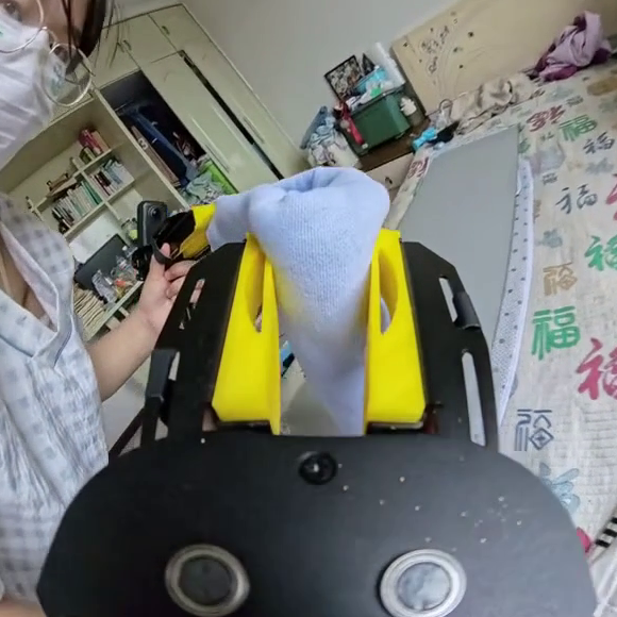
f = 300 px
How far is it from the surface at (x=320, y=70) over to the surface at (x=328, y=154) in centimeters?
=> 97
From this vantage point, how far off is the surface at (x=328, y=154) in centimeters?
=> 239
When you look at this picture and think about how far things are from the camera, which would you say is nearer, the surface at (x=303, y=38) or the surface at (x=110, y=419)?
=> surface at (x=303, y=38)
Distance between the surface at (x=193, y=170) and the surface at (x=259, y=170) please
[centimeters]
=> 72
